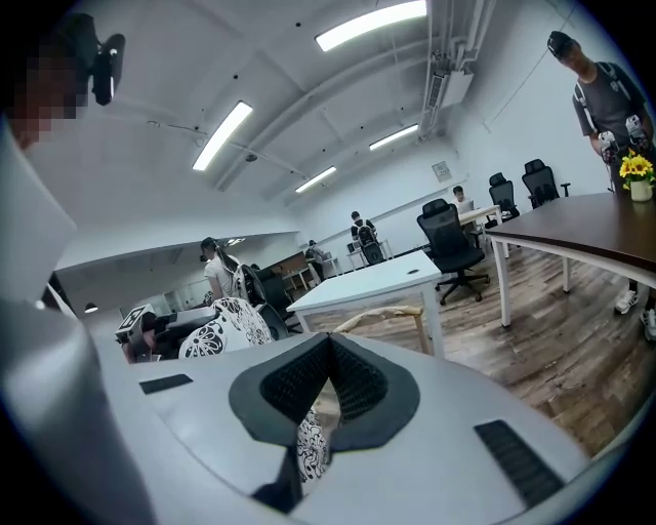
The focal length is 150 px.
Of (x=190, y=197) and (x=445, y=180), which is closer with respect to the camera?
(x=190, y=197)

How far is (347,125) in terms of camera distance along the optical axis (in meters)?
2.851

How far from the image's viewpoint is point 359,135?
3.186 meters

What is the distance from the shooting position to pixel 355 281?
3.391ft

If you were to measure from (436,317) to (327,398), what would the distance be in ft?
3.225

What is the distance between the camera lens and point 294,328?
2.373 m

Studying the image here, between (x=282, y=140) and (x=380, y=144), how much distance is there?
214.9 cm

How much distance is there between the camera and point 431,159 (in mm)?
3580

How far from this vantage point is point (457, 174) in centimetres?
336.2

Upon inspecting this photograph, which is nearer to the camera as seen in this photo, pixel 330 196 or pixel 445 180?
pixel 445 180

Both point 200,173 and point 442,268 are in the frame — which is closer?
point 442,268

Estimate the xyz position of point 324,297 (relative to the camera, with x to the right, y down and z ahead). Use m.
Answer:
(-0.029, 0.242, 0.914)

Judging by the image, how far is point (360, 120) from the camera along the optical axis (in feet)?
9.061

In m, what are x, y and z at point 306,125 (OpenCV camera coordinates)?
(-0.446, -2.649, 2.543)

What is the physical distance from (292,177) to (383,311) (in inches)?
176.99

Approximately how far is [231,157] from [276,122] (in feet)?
4.126

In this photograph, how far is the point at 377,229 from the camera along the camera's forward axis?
4812mm

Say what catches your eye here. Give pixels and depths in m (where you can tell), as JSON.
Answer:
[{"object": "curved wooden backrest", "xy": [383, 315], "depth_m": 0.628}, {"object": "cushion", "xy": [220, 328]}]
